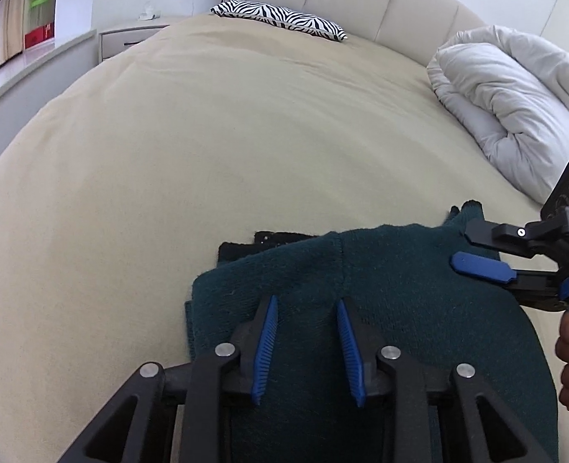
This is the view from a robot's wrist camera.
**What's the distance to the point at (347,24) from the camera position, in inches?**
39.7in.

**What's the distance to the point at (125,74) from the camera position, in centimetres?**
26.2cm.

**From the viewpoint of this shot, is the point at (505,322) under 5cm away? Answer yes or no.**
No.

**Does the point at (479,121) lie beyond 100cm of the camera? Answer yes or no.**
No.

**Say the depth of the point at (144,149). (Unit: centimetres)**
17.6cm.

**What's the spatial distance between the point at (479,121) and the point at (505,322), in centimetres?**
59.4cm.

